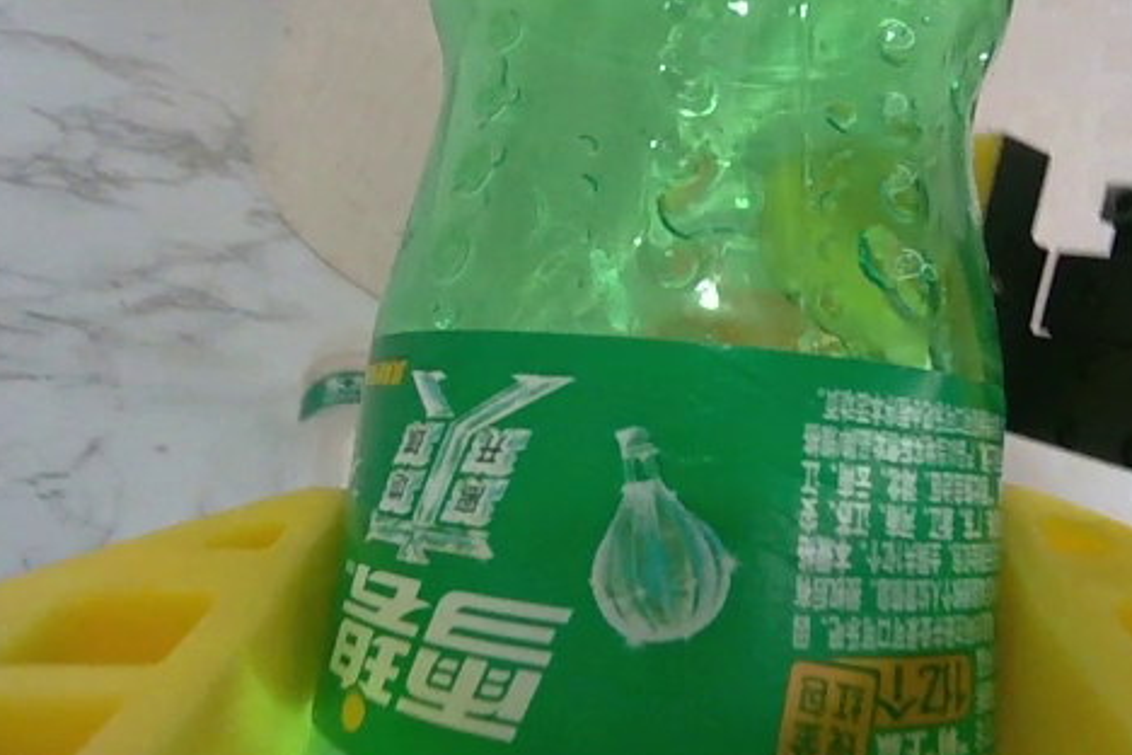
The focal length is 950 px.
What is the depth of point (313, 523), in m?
0.085
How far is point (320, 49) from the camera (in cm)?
42.4
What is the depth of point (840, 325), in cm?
6.9
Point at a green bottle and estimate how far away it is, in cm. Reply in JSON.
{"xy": [676, 521], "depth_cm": 6.4}
